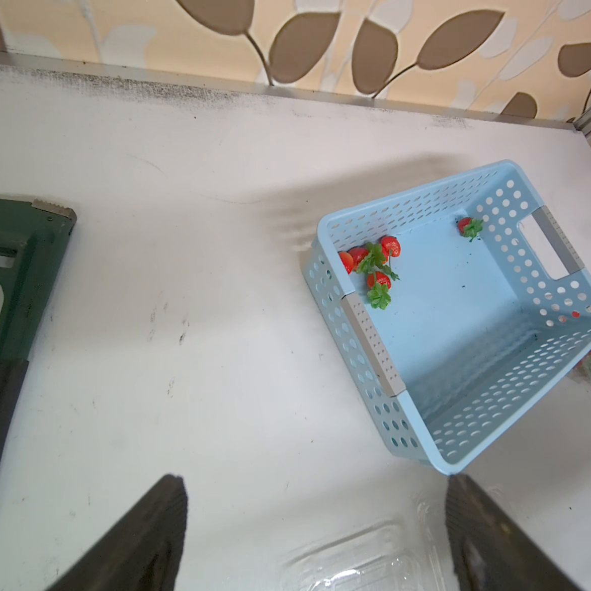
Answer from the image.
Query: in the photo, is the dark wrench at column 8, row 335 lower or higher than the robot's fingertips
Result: The dark wrench at column 8, row 335 is higher in the photo.
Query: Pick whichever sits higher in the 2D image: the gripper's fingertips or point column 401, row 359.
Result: In the 2D image, point column 401, row 359 appears higher than the gripper's fingertips.
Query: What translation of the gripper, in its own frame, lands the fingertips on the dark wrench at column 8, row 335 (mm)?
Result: The gripper should go 217 millimeters left, 39 millimeters down and 138 millimeters forward.
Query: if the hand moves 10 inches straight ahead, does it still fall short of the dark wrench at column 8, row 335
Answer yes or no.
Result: No
